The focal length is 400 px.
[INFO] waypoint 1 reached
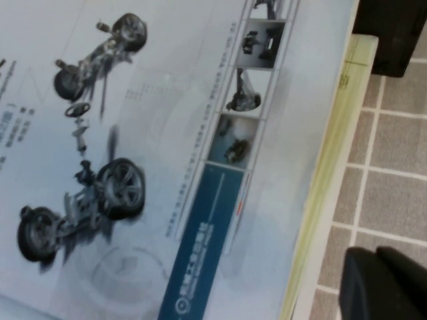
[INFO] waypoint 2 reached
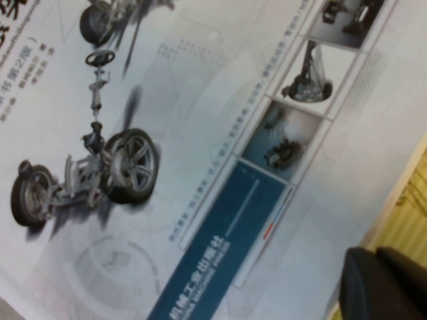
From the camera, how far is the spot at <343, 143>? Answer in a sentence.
The spot at <343, 143> appears at a camera distance of 16.1 centimetres.
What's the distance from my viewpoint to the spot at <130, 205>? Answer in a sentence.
From the viewpoint of this photo, the spot at <130, 205> is 19.1 centimetres away.
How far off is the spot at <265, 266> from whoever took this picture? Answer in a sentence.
The spot at <265, 266> appears at a camera distance of 16.0 centimetres.
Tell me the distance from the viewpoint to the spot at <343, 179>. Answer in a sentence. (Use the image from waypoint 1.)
The picture puts the spot at <343, 179> at a depth of 27.2 centimetres.
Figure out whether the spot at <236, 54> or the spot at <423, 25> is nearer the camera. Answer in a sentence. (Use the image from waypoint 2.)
Between the spot at <423, 25> and the spot at <236, 54>, the one more in the foreground is the spot at <423, 25>.
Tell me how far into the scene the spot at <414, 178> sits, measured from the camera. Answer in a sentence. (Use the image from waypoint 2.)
The depth of the spot at <414, 178> is 14.9 centimetres.
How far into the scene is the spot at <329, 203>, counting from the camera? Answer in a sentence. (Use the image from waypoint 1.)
Relative to the camera, the spot at <329, 203> sits at a depth of 21.1 centimetres.
